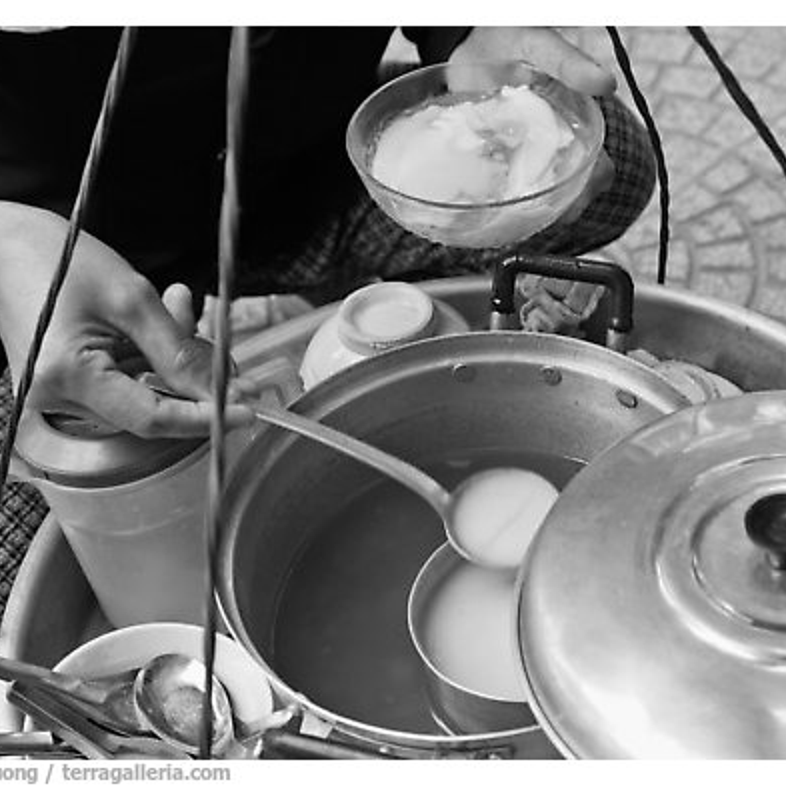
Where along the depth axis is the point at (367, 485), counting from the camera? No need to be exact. Roughly 114 cm from the viewpoint.
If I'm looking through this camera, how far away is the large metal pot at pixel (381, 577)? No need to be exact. The depth is 111 cm.
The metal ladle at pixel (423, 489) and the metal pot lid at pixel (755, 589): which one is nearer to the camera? That would be the metal pot lid.
